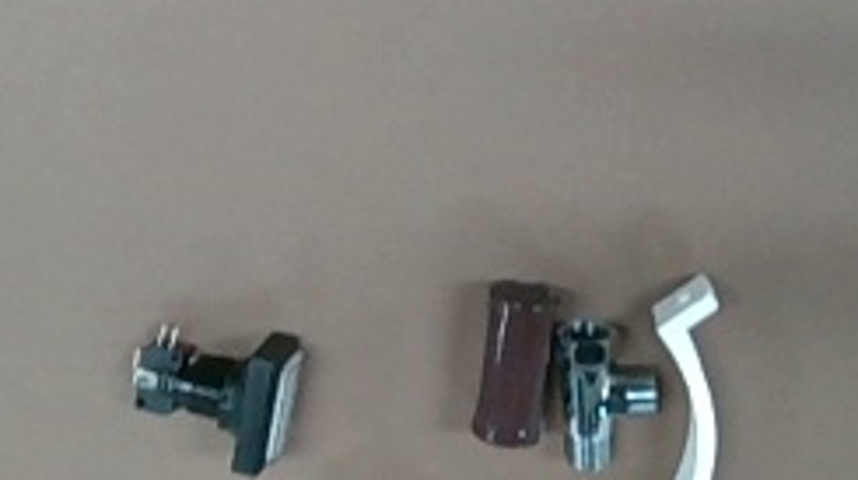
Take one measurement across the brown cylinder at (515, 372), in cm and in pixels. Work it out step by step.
Real span ~ 6.5 cm
Endpoints: (505, 447), (527, 283)
Apparent span = sqrt((527 - 505)**2 + (447 - 283)**2) = 165 px
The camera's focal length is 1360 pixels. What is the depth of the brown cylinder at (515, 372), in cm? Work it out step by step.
Depth = focal length * real span / apparent span = 1360 * 6.5 / 165 = 53.6 cm
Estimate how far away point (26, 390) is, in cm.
56.0
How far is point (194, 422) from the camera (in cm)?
56.2
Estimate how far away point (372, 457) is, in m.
0.565
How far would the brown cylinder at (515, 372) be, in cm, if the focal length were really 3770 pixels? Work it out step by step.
Depth = focal length * real span / apparent span = 3770 * 6.5 / 165 = 148.5 cm
